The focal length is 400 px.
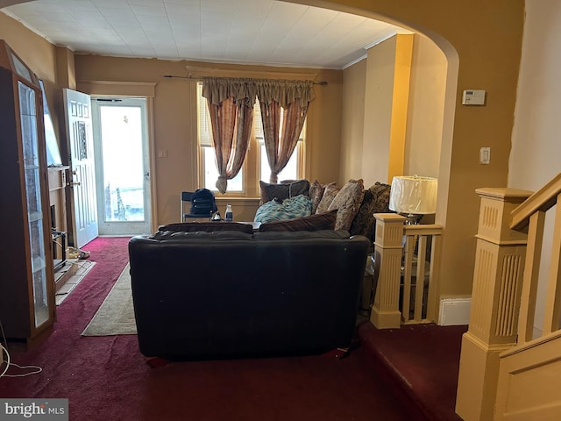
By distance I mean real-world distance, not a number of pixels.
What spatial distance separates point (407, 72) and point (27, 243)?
138 inches

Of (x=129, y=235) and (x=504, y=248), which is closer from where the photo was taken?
(x=504, y=248)

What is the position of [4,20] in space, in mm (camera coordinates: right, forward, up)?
(-2484, 3631, 1710)

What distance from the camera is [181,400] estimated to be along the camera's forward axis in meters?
2.18

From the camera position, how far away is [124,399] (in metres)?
2.18

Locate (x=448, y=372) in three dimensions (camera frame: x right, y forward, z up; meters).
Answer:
(0.91, 2.19, -0.88)

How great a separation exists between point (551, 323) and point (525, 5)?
2.17 meters

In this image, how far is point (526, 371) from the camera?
1.48m

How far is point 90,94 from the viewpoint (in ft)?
17.9

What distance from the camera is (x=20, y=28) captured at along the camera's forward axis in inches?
155

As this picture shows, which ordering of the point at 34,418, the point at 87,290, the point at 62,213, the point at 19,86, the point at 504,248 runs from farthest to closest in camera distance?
1. the point at 62,213
2. the point at 87,290
3. the point at 19,86
4. the point at 34,418
5. the point at 504,248

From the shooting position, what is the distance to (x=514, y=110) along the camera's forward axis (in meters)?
2.67

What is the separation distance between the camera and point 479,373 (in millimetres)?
1629

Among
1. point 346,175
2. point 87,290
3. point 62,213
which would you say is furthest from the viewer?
point 346,175

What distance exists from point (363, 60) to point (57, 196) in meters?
4.05

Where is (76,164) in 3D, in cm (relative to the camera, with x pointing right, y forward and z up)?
(-254, 503, 57)

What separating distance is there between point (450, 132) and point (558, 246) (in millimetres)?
1485

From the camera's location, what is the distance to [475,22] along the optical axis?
256cm

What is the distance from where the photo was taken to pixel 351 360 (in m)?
2.60

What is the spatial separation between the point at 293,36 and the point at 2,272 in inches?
134

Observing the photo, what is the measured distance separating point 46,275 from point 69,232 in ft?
8.07

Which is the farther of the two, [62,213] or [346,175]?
[346,175]
